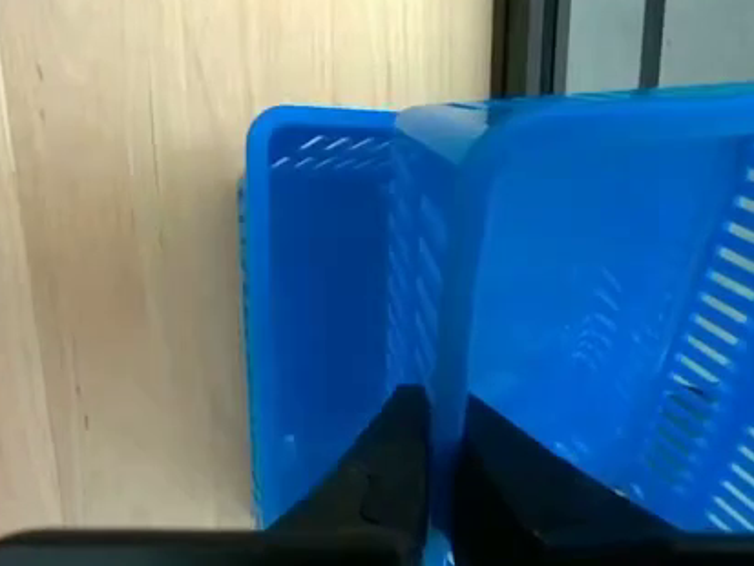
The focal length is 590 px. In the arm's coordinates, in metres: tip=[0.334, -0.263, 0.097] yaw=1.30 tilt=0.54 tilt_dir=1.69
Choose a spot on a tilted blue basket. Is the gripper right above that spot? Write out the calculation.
Tilted blue basket: pixel (696, 322)
Going straight down, the gripper lands at: (276, 330)
Gap right in the picture ≈ 0.102 m
Gap up in the picture ≈ 0.004 m
Picture right, in the arm's axes = (cos(yaw), sin(yaw)) = (cos(1.30), sin(1.30)) = (0.267, 0.964)
Picture up, in the arm's axes = (-sin(yaw), cos(yaw)) = (-0.964, 0.267)
Move = gap right * picture right + gap up * picture up = 0.102 * (0.267, 0.964) + 0.004 * (-0.964, 0.267) = (0.023, 0.099) m
New position = tip + move = (0.334, -0.263) + (0.023, 0.099) = (0.357, -0.164) m
Distance to move = sqrt(0.023^2 + 0.099^2) = 0.102 m
Lined up (within 0.02 m)? 0.102 >= 0.02, so no
